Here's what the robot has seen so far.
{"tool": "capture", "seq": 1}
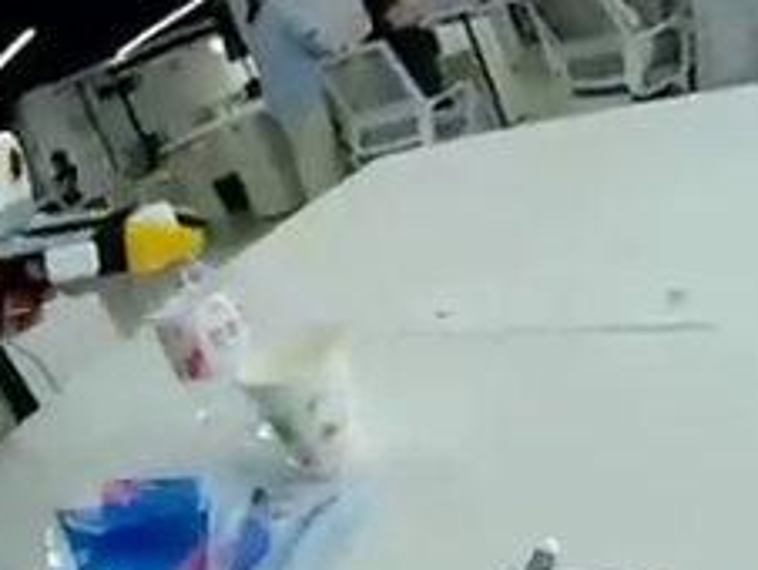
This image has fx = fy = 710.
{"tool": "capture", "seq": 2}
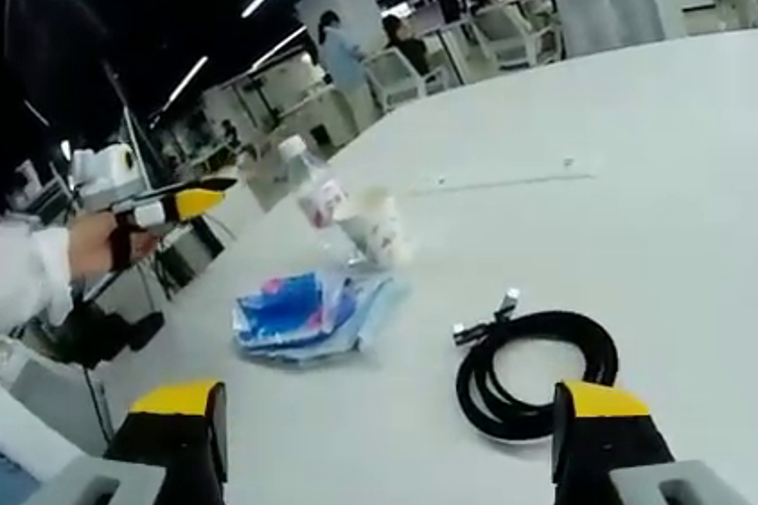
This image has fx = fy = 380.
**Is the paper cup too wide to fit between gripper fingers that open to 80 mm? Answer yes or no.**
No

